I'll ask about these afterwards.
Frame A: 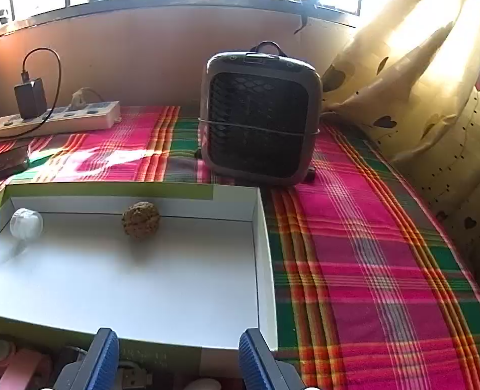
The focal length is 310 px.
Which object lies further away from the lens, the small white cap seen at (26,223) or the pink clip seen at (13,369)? The small white cap lies farther out.
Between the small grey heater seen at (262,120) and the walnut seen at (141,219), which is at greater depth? The small grey heater is more distant.
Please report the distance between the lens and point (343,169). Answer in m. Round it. Roughly 0.40 m from the viewpoint.
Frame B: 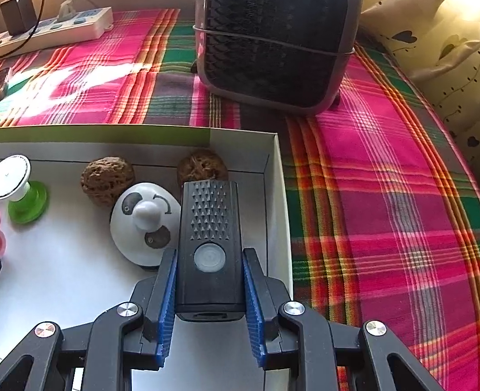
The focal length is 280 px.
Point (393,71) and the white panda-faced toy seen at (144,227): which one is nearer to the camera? The white panda-faced toy seen at (144,227) sits closer.
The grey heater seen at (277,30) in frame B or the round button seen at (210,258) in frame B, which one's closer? the round button
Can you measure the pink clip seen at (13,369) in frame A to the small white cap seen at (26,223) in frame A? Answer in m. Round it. Straight line: 0.14 m.
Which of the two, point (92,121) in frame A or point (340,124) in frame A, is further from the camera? That's point (340,124) in frame A.
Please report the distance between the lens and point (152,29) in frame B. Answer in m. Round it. Point (152,29) in frame B sits about 0.31 m away.
